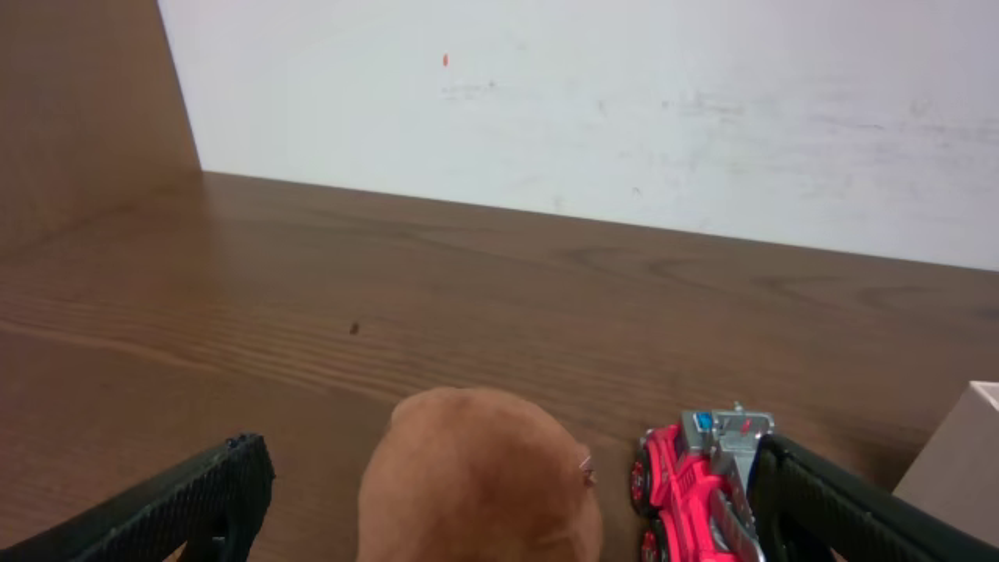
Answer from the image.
(1) After mirroring the image horizontally, which of the two has the larger x coordinate, the plush at (476,484) or the red truck at (695,492)?
Solution: the plush
(2) If the gripper swept sideways toward the red truck at (695,492), which of its sides, right or left, would the gripper reach first, as seen from the camera?
Solution: left
